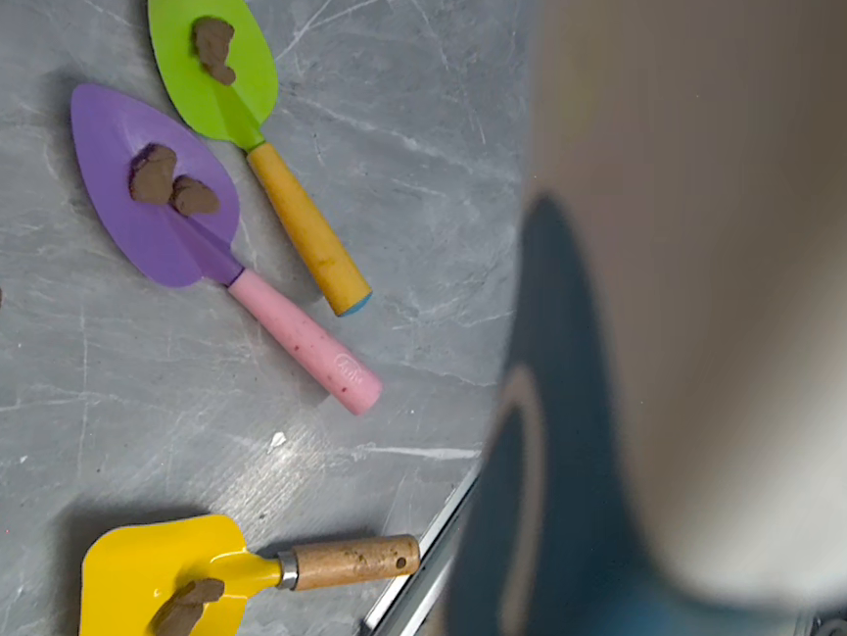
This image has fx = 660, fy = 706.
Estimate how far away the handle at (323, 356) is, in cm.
35.7
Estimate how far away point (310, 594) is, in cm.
38.3
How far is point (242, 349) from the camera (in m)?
0.367
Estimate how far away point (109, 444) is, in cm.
31.6
